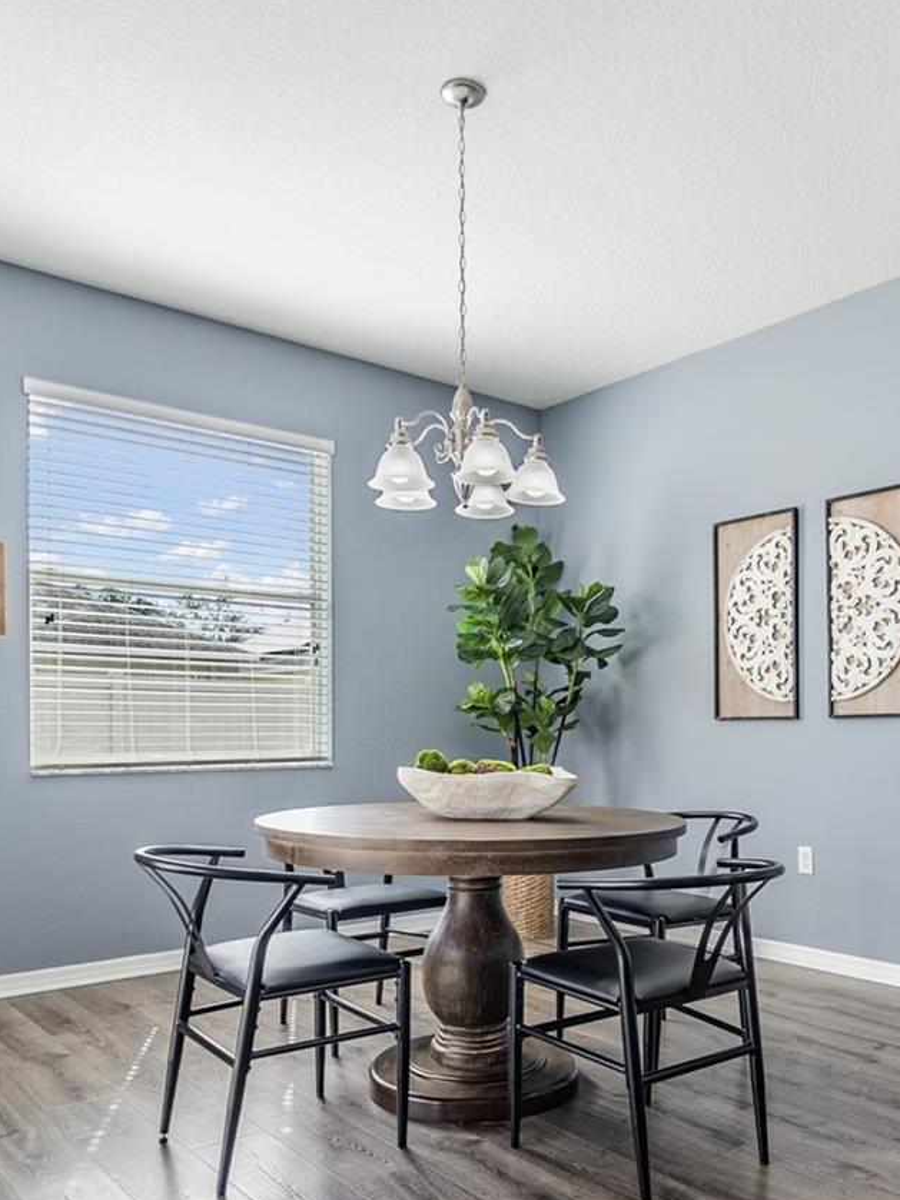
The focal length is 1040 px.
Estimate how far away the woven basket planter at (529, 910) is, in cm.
484.0
